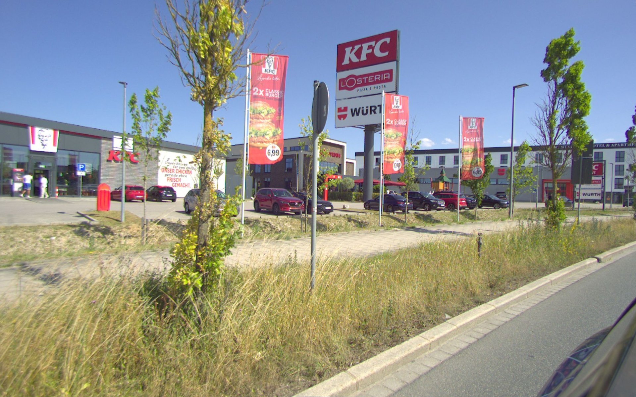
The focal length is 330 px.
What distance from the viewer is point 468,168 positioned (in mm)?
21053

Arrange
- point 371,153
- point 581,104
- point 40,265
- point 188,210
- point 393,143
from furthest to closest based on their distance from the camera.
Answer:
1. point 371,153
2. point 188,210
3. point 393,143
4. point 581,104
5. point 40,265

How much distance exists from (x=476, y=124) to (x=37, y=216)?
24664 millimetres

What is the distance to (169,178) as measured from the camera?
36389 millimetres

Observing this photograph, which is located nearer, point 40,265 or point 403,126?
point 40,265

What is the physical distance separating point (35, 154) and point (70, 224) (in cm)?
2034

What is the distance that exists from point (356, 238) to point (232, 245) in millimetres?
3608

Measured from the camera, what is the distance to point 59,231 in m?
12.2

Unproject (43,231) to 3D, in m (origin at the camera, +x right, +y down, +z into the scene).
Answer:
(-9.79, 1.26, 11.90)

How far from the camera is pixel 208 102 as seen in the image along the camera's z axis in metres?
3.28

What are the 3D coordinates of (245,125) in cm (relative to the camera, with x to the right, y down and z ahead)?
(-251, -246, 1216)

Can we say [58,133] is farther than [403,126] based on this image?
Yes

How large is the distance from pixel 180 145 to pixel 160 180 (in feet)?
14.4

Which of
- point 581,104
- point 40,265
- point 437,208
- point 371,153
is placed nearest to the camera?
point 40,265

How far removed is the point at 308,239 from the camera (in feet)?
30.4

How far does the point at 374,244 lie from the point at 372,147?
3372 centimetres

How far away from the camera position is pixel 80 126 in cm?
2956

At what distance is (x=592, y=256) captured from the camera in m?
7.77

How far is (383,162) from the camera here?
1662 cm

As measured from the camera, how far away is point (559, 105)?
33.3 feet

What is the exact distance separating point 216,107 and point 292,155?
46.4 meters

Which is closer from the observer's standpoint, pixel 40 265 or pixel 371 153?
pixel 40 265

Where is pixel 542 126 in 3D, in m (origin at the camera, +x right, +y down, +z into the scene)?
(7.23, -2.08, 10.38)
